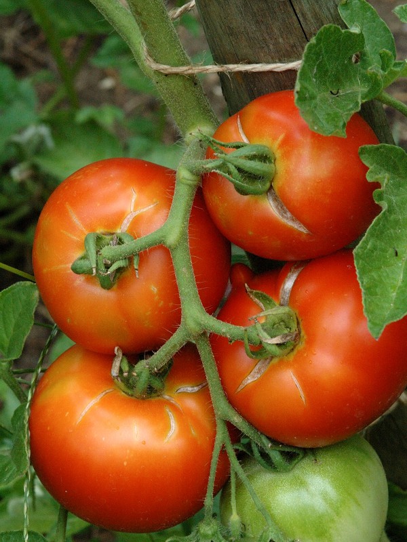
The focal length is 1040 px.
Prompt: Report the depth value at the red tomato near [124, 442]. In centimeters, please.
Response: 39.1 cm

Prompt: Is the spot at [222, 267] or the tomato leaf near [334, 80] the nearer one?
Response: The tomato leaf near [334, 80]

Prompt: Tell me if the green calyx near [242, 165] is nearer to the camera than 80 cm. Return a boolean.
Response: True

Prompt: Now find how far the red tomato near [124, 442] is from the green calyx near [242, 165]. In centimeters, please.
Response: 11.5 cm

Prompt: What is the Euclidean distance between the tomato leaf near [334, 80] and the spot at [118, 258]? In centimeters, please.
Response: 9.9 cm

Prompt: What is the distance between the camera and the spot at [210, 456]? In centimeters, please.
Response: 40.1 cm

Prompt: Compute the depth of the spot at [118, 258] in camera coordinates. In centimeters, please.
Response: 37.3 cm

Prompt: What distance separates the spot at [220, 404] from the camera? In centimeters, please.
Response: 39.5 cm

